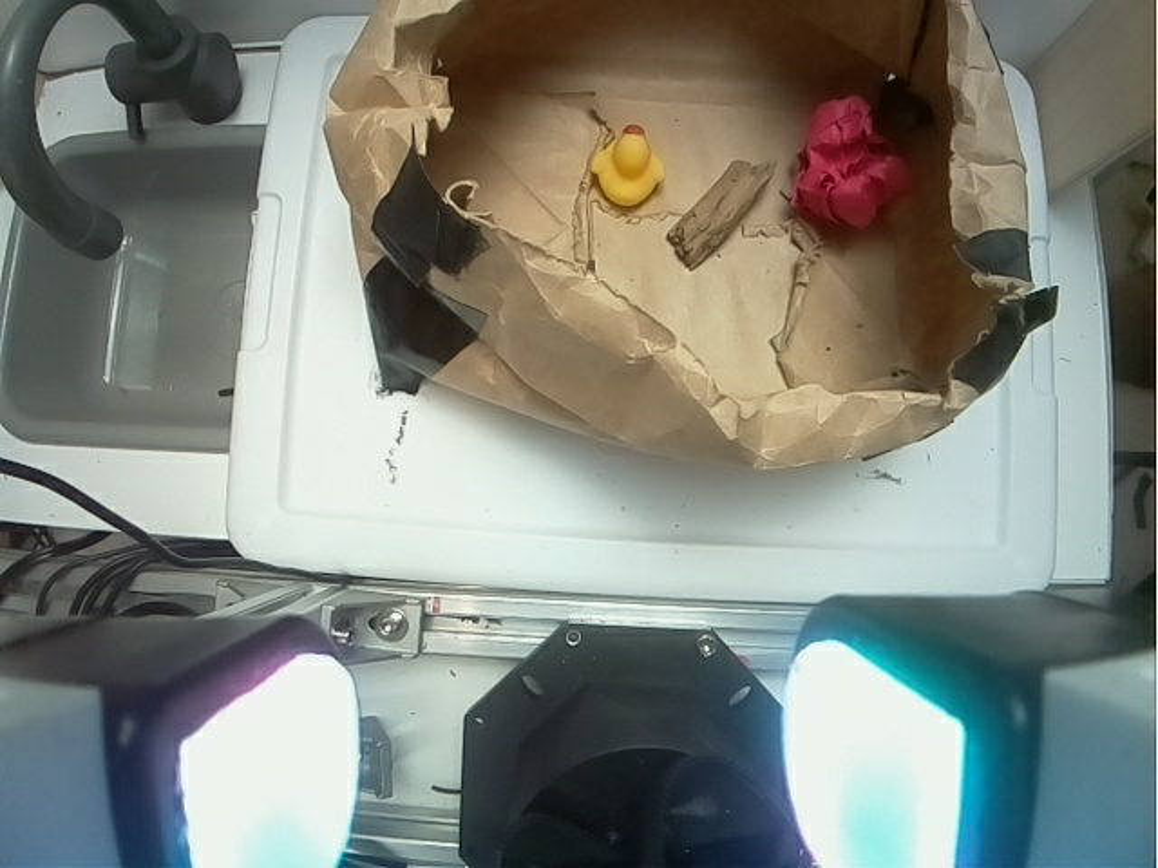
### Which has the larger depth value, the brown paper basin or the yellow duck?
yellow duck

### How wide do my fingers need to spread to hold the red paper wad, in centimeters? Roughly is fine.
5

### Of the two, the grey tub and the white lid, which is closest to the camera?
white lid

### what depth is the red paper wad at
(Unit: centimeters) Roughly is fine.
26

